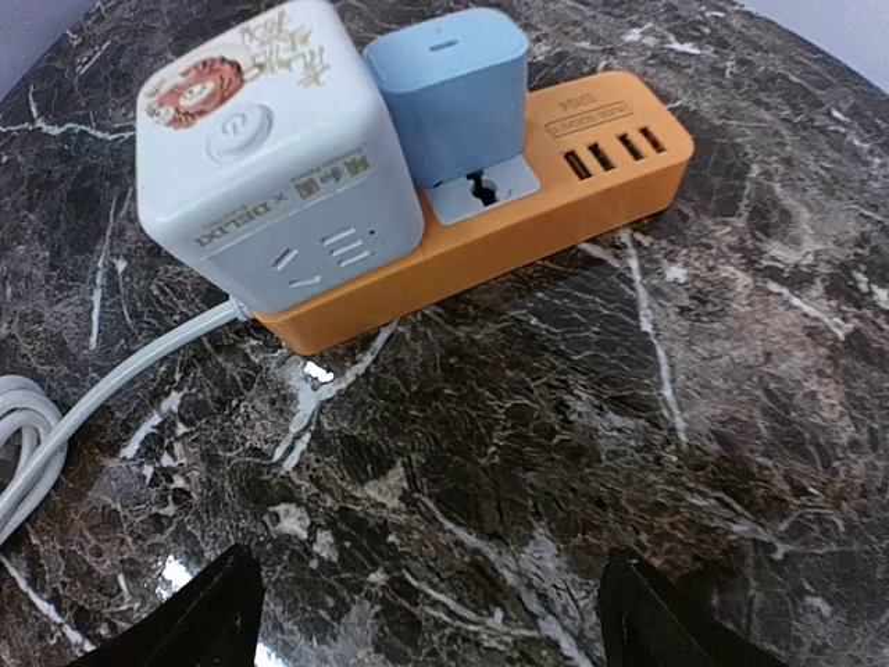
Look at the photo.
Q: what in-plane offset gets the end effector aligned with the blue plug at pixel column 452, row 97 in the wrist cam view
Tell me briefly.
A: 5 mm to the right and 94 mm up, roughly.
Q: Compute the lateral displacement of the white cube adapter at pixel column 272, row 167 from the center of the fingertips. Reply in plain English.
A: Roughly 30 mm to the left for the white cube adapter at pixel column 272, row 167.
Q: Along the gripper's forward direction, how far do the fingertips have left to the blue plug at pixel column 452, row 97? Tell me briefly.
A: Roughly 65 mm ahead of the tips.
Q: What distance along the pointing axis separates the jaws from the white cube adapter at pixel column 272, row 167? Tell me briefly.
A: The white cube adapter at pixel column 272, row 167: 25 mm.
